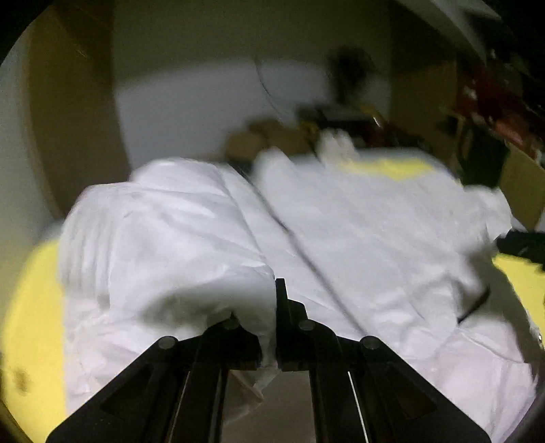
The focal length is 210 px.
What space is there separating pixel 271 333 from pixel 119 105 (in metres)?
1.809

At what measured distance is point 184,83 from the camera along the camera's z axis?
1242 mm

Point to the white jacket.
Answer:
[358, 238]

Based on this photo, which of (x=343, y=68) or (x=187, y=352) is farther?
(x=343, y=68)

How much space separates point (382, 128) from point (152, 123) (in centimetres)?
188.6

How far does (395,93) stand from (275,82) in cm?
133.2

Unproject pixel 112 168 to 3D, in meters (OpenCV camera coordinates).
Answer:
(-0.981, -0.377, 1.010)

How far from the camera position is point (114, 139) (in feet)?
3.410

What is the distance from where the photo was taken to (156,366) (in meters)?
0.052

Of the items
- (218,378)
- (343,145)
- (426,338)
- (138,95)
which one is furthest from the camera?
(138,95)

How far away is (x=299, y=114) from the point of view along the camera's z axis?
5.329ft

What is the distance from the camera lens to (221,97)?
1.404 m

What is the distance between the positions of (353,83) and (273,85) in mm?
653

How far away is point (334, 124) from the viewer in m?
1.310

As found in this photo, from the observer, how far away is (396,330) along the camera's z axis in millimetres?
162

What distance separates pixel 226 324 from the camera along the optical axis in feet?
0.260

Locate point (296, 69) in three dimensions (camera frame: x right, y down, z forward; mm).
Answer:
(229, -1341, 1389)

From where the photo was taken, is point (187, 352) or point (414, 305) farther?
point (414, 305)
